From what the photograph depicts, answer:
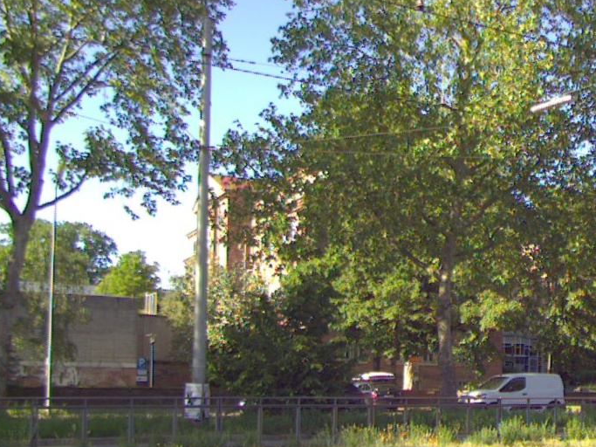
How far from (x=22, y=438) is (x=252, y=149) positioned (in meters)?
16.6

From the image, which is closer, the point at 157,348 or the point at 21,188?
the point at 21,188

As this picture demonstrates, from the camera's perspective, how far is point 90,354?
61213 mm

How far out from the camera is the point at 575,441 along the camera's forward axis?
15266 millimetres

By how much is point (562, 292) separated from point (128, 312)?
30.7 m

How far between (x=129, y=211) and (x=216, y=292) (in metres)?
13.4

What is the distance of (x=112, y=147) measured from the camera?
3017 centimetres

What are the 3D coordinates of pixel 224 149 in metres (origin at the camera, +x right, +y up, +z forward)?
(-2.19, 2.17, 28.65)

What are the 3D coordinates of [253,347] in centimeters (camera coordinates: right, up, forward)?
(-117, -323, 2348)

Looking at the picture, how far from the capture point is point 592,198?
1259 inches

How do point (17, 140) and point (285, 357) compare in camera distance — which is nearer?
point (285, 357)

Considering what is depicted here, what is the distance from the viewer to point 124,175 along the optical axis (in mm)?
31886

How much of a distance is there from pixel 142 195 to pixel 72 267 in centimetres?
2291

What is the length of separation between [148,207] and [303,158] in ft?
23.1

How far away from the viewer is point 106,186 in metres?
31.0

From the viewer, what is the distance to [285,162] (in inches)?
1079

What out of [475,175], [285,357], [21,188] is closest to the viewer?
[285,357]

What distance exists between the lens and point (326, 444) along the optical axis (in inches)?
553

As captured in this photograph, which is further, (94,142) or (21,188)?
(94,142)

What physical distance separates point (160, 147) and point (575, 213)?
17.1 meters

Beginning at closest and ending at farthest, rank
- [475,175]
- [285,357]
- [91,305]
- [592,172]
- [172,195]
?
1. [285,357]
2. [475,175]
3. [172,195]
4. [592,172]
5. [91,305]

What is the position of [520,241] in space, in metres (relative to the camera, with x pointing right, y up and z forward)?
(8.58, -0.60, 32.60)

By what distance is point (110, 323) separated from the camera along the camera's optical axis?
61.9m
